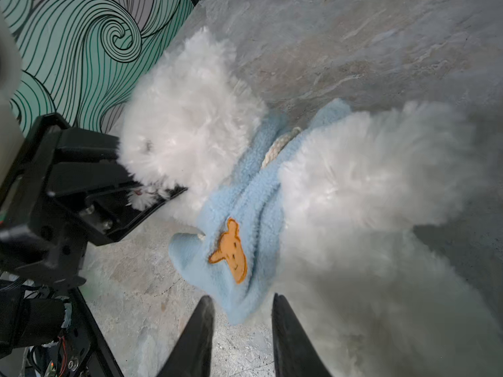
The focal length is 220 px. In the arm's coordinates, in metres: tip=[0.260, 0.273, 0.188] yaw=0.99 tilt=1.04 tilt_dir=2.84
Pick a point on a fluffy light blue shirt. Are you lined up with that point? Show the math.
Fluffy light blue shirt: at (241, 204)
Going straight down, the gripper lands at: (312, 309)
Offset right in the picture ≈ 0.000 m
Offset up in the picture ≈ 0.046 m
Picture right, in the arm's axes = (cos(yaw), sin(yaw)) = (cos(0.99), sin(0.99)) = (0.549, 0.836)
Picture up, in the arm's axes = (-sin(yaw), cos(yaw)) = (-0.836, 0.549)
Move = offset right × picture right + offset up × picture up = 0.000 × (0.549, 0.836) + 0.046 × (-0.836, 0.549) = (-0.038, 0.025) m
New position = tip + move = (0.260, 0.273) + (-0.038, 0.025) = (0.222, 0.298) m
Length of the move = √((-0.038)² + 0.025²) = 0.045 m
Lined up (within 0.02 m)? 0.045 ≥ 0.02, so no
